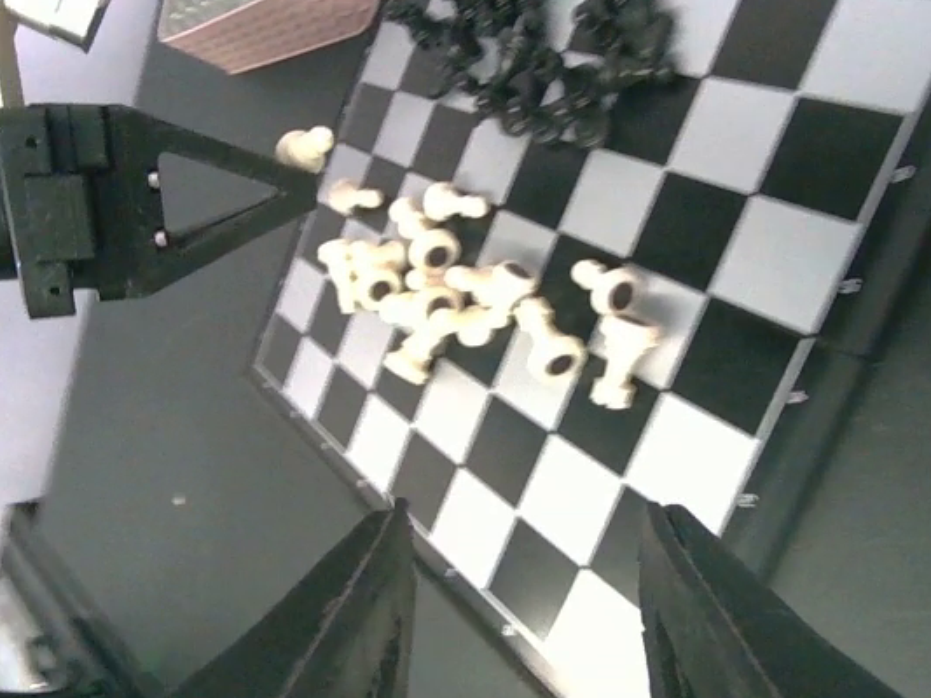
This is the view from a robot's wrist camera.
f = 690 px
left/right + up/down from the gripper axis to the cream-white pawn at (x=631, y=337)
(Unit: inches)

right 1.3 in, down 1.1 in

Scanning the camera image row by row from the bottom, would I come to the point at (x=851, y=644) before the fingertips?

yes

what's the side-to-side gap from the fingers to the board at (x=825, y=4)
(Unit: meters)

right 0.087 m

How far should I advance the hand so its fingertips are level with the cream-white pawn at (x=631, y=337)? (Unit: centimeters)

approx. 10.9 cm

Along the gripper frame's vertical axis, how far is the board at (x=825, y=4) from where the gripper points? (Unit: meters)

up 0.064 m

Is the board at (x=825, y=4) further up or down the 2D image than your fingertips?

up

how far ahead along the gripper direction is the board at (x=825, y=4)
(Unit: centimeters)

approx. 14.5 cm

